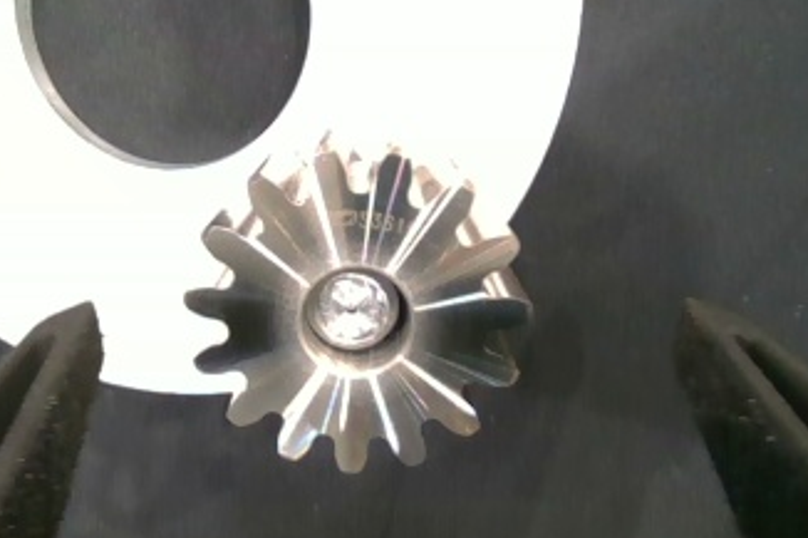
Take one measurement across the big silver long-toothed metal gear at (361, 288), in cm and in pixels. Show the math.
Real span ≈ 4.1 cm
Edges: (330, 436), (391, 153)
Apparent span = √((391 - 330)² + (436 - 153)²) = 289 px
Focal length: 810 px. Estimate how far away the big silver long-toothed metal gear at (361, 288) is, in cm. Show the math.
Depth = focal length × real span / apparent span = 810 × 4.1 / 289 = 11.5 cm
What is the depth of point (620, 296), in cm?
15.3
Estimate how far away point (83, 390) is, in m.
0.12
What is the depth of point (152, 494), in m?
0.18
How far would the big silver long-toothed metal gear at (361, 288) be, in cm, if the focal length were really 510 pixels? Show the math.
Depth = focal length × real span / apparent span = 510 × 4.1 / 289 = 7.2 cm
